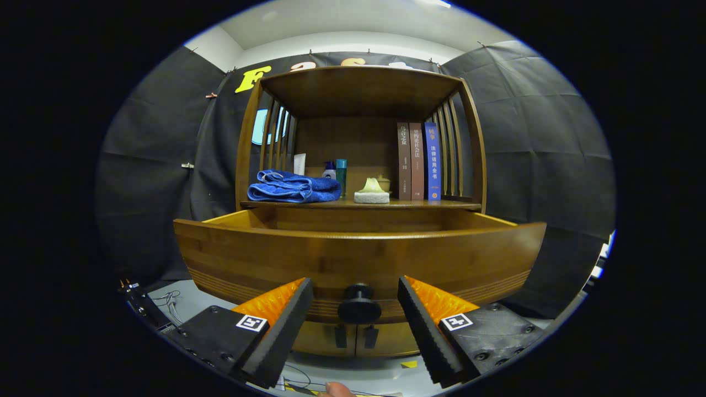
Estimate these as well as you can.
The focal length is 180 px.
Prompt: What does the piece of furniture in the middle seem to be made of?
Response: It seems to be made of brown wood.

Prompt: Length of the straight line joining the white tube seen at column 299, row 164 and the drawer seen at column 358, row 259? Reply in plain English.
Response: distance from the white tube seen at column 299, row 164 to the drawer seen at column 358, row 259 is roughly 52.8 centimeters

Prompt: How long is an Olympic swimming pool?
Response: 50 metres

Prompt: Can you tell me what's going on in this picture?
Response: A fisheye view shows a two-jawed gripper in front of an open wooden drawer, with a shelf above it holding books, a blue cloth and a few small items, and dark curtains around.

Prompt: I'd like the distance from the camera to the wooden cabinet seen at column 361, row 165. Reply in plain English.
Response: Measured from the camera, the wooden cabinet seen at column 361, row 165 is 66.2 centimeters away.

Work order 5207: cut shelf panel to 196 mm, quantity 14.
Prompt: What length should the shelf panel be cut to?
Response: The shelf panel should be cut to 196 mm.

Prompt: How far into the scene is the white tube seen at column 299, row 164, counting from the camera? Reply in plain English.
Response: In this image, the depth of the white tube seen at column 299, row 164 is roughly 59.2 centimeters.

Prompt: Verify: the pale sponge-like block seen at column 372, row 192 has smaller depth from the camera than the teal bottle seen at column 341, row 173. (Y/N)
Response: Y.

